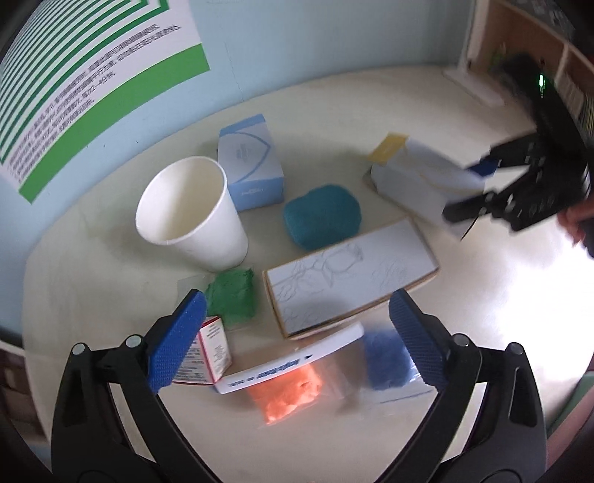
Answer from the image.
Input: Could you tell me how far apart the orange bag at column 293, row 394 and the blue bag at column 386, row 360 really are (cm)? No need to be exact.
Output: about 7 cm
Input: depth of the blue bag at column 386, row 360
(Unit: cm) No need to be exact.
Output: about 13 cm
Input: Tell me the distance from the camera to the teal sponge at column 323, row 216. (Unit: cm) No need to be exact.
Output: about 18 cm
